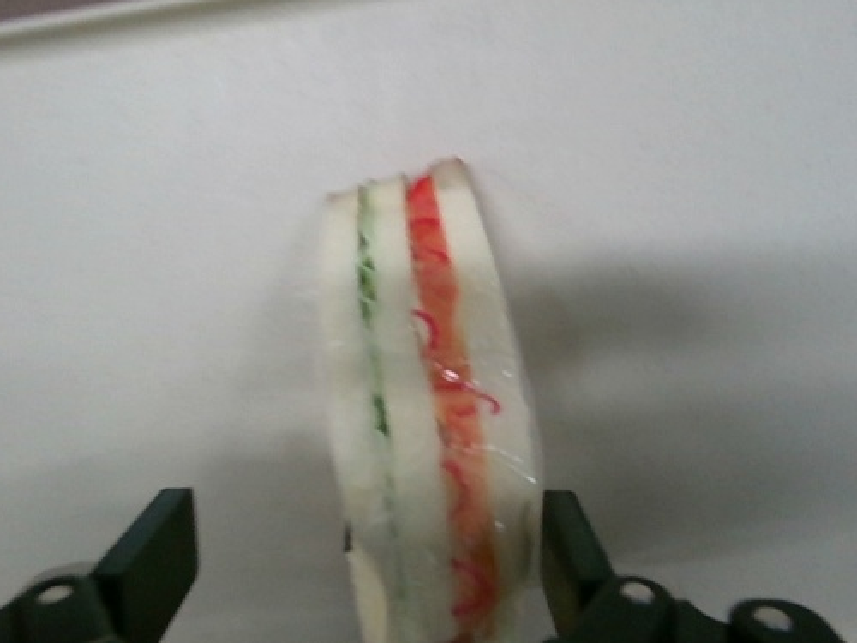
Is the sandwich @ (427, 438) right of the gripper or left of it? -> right
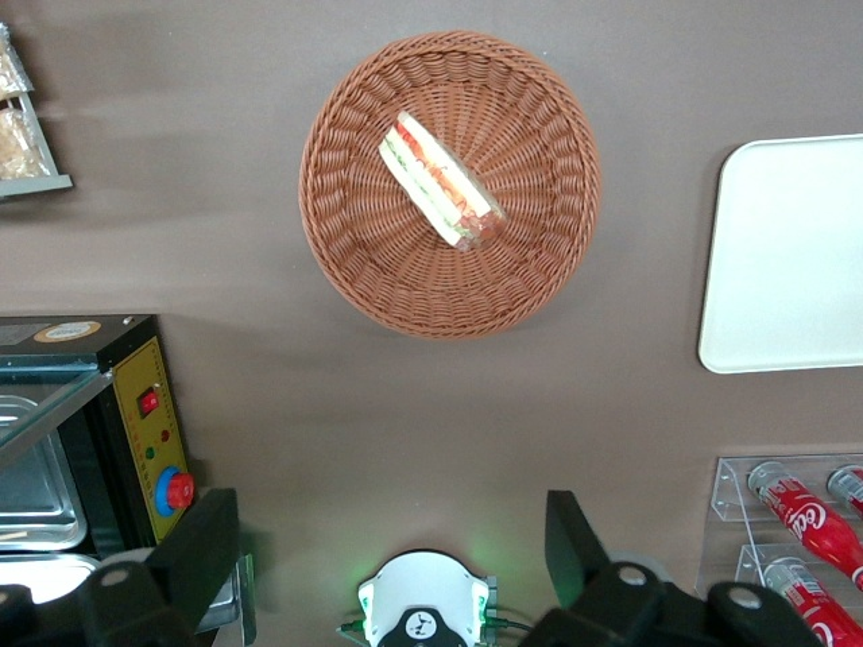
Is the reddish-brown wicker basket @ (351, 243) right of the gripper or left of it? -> left
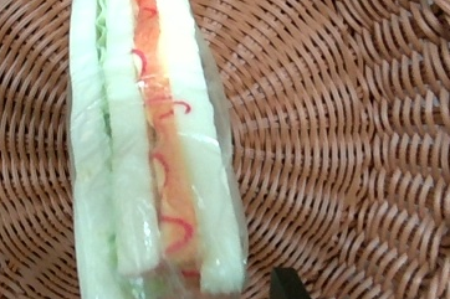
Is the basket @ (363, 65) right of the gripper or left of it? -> right
